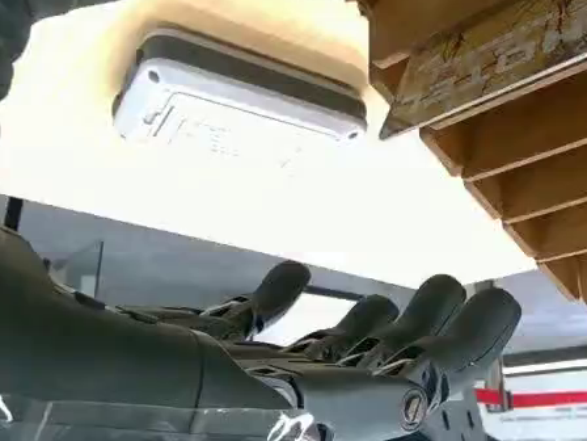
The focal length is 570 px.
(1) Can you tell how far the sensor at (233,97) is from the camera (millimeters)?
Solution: 282 mm
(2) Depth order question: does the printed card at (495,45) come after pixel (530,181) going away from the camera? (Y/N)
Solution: N
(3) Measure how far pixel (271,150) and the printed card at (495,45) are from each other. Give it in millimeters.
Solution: 217 mm
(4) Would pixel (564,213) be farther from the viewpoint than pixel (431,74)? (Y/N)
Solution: Y
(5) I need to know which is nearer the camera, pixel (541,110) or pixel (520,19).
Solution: pixel (520,19)
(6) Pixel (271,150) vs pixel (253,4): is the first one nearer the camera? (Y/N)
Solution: N
